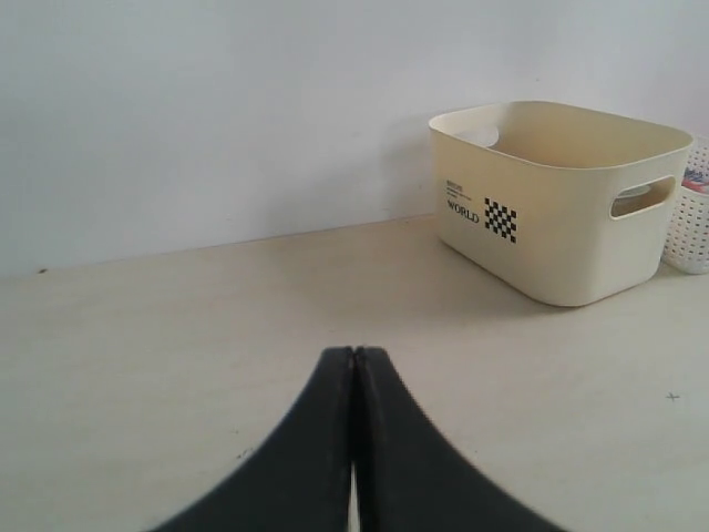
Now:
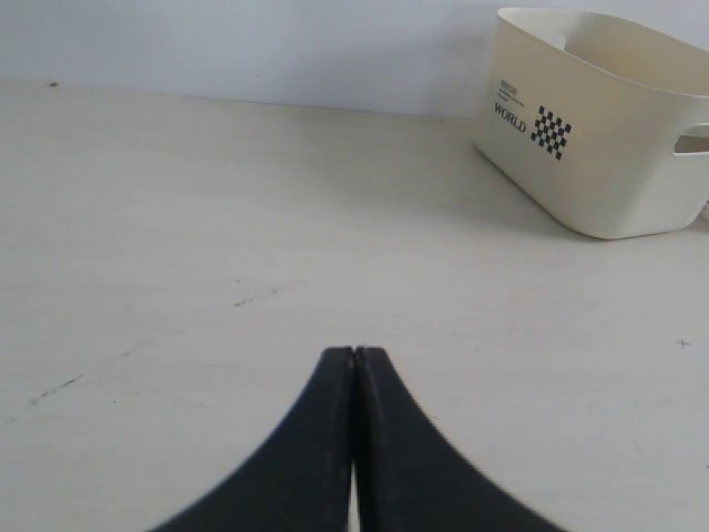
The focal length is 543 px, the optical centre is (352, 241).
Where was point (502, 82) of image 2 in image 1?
[447, 182]
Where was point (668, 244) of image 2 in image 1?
[639, 298]
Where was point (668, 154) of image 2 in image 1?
[607, 220]
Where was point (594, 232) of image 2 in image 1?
[565, 302]
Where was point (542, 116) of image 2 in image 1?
[489, 207]
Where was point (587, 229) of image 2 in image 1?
[559, 301]
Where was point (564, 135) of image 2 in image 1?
[512, 221]
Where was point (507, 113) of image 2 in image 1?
[460, 208]
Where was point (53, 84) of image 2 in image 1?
[42, 271]
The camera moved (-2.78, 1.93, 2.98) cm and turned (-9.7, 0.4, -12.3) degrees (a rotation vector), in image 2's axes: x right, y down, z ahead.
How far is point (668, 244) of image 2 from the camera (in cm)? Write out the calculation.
In image 1: (639, 298)
Lens distortion: small
With the camera's turn undone = (639, 298) rotated by (9.7, -0.4, 12.3) degrees = (622, 265)
Disparity in x = 622 - 668 = -46 px
Pixels from centre = 622 - 352 = 270 px
Depth = (focal length · move right - pixels from centre · move ahead) / disparity = (543 · (-2.78) - 270 · 2.98) / (-46) = (-1509.54 - 804.6) / (-46) = -2314.14 / (-46) = 50.3 cm
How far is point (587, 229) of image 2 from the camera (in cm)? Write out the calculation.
In image 1: (559, 301)
Lens distortion: small
With the camera's turn undone = (559, 301) rotated by (9.7, -0.4, 12.3) degrees = (545, 251)
Disparity in x = 545 - 587 = -42 px
Pixels from centre = 545 - 352 = 193 px
Depth = (focal length · move right - pixels from centre · move ahead) / disparity = (543 · (-2.78) - 193 · 2.98) / (-42) = (-1509.54 - 575.14) / (-42) = -2084.68 / (-42) = 49.6 cm
